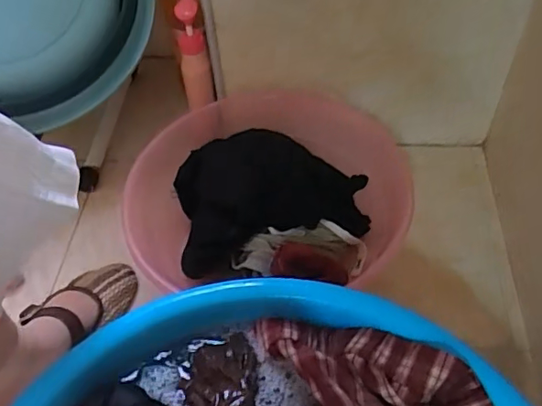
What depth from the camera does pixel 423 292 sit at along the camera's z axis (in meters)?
0.691

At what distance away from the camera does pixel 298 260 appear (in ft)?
2.089

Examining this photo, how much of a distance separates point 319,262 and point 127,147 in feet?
1.381

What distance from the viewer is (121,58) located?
77.2 cm

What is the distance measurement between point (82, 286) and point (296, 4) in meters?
0.469

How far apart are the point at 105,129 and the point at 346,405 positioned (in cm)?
73.5

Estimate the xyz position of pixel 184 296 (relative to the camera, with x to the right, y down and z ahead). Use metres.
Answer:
(-0.084, 0.091, 0.527)

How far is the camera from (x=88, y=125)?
99.2 cm

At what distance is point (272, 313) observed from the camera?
1.737 ft

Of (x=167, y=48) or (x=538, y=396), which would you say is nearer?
(x=538, y=396)

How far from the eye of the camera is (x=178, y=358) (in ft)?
1.696

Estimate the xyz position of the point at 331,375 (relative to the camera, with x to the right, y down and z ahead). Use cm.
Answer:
(5.2, 14.7, 45.9)

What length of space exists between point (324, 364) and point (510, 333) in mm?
315

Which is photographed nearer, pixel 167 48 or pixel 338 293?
pixel 338 293

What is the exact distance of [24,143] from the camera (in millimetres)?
421

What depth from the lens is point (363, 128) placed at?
83.7cm

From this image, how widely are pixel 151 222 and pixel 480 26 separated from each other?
52.3cm

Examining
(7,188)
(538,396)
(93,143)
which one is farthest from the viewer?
(93,143)

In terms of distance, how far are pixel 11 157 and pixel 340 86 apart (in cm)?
52.4

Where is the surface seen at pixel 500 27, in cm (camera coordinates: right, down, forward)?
(31.2, -23.8, 73.5)

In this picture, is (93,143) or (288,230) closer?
(288,230)

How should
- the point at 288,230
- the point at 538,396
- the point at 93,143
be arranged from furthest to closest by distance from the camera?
the point at 93,143 > the point at 288,230 > the point at 538,396

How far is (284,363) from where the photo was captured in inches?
19.76
